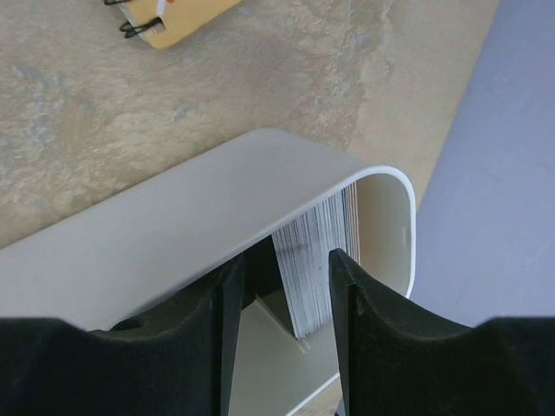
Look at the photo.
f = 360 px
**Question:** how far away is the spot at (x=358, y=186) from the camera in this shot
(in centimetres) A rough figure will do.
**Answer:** 16 cm

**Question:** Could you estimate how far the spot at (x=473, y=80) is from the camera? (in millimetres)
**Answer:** 302 mm

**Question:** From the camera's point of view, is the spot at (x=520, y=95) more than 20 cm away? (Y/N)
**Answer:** Y

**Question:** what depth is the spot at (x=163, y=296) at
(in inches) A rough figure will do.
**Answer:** 4 in

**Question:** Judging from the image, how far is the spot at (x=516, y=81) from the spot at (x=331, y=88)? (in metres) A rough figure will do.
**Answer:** 0.18 m

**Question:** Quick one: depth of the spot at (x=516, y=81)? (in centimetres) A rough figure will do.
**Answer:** 28 cm

